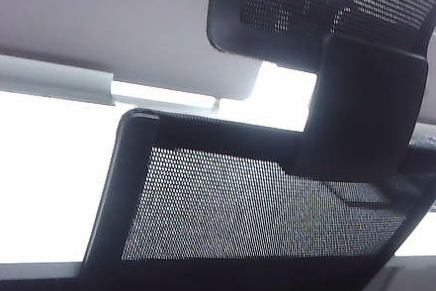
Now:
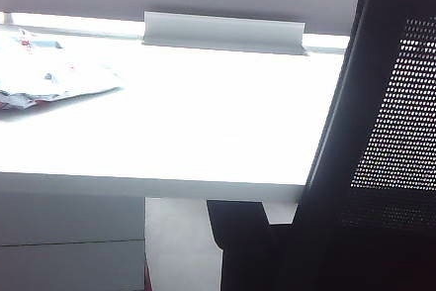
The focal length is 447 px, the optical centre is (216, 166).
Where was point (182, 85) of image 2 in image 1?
out of view
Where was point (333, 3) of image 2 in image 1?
[139, 58]
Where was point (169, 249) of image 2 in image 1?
out of view
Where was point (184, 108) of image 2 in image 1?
out of view
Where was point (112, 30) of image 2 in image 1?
out of view
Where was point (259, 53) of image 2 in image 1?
[65, 100]
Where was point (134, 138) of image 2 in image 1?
out of view
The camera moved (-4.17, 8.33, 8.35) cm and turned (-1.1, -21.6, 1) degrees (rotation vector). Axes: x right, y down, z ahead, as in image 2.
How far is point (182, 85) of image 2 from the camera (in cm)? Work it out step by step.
In image 1: out of view, so can't triangulate
Depth by eye ≈ 77.6 cm
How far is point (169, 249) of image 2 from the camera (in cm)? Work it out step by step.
In image 1: out of view, so can't triangulate
Depth by eye ≈ 153.2 cm
